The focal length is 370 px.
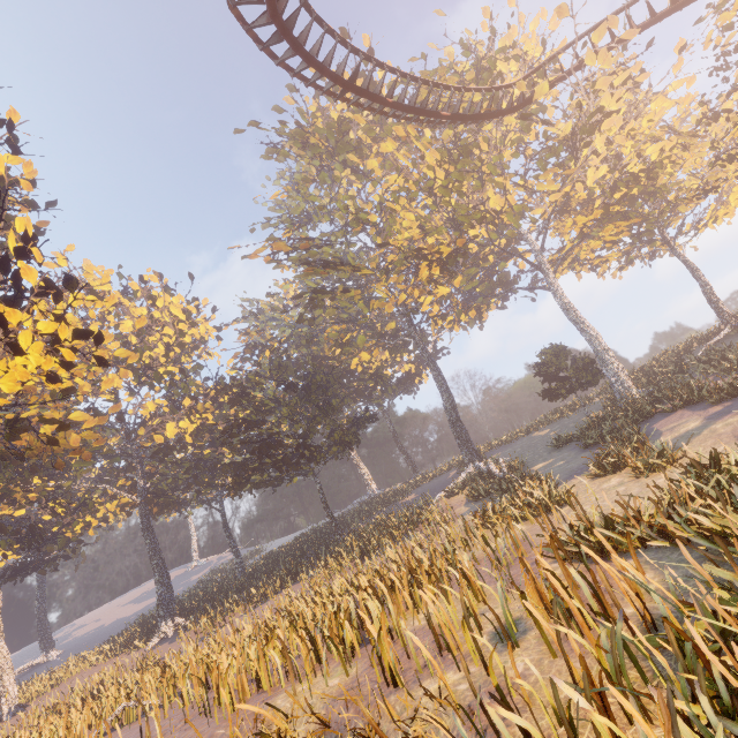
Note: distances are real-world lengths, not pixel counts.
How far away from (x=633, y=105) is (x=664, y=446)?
31329mm

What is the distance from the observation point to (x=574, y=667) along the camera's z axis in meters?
4.84

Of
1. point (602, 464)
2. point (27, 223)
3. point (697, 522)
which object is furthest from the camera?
point (602, 464)

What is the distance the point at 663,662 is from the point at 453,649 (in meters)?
3.84

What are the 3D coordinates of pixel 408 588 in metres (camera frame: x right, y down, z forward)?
(1.08, 5.98, 10.04)

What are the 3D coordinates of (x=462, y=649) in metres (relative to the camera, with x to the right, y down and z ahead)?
(1.67, 4.98, 6.54)

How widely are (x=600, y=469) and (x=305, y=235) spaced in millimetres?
34843

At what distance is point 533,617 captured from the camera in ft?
17.5

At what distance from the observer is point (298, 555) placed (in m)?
36.7

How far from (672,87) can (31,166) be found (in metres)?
42.5

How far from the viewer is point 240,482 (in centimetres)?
3247

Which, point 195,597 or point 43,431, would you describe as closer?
point 43,431

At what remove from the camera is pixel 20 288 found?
14.6m

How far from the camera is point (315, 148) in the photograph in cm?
3584

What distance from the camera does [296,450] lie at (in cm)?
2756

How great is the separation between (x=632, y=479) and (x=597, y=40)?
23016 mm

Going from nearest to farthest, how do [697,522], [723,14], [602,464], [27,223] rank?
[697,522]
[27,223]
[602,464]
[723,14]

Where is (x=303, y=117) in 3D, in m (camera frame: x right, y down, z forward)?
(-5.84, -22.58, 33.06)

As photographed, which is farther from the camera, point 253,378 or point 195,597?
point 195,597

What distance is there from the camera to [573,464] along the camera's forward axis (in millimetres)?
20188

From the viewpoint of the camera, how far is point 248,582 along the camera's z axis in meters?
34.2

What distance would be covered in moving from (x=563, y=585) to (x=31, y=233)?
18579 millimetres

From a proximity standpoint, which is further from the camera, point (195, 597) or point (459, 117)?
point (195, 597)
